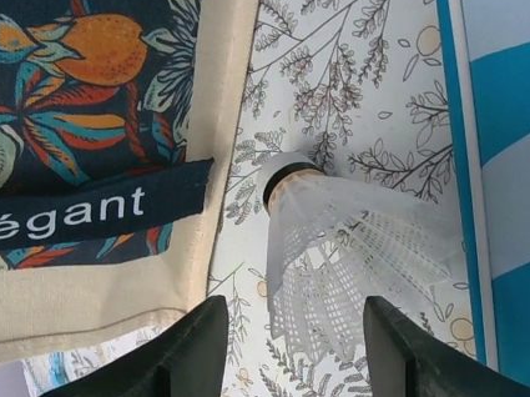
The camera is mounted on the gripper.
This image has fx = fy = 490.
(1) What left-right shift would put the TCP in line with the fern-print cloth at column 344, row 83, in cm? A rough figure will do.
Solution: 2 cm to the right
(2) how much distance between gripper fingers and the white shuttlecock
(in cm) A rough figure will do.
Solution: about 5 cm
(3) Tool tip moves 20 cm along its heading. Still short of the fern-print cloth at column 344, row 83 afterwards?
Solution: no
